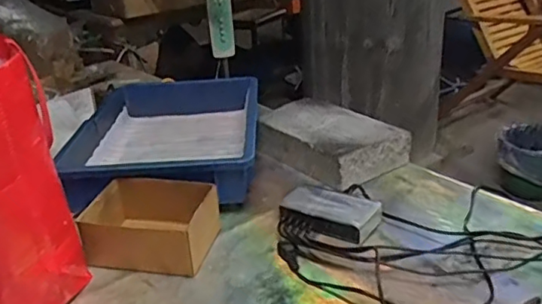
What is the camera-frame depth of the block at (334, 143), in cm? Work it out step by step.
Edges: (263, 112), (405, 163)
Physical size across the line of sight ≈ 26.4 cm
Size in pixels = √((405 − 263)² + (163 − 112)²) = 151 px
Focal length ≈ 570 px
Distance = focal length × physical size ÷ size in pixels = 570 × 26.4 ÷ 151 = 99.7 cm
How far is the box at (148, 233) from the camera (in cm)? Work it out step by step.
Edges: (75, 218), (219, 232)
Physical size across the line of sight ≈ 19.4 cm
Size in pixels = √((219 − 75)² + (232 − 218)²) = 145 px
Distance = focal length × physical size ÷ size in pixels = 570 × 19.4 ÷ 145 = 76.3 cm
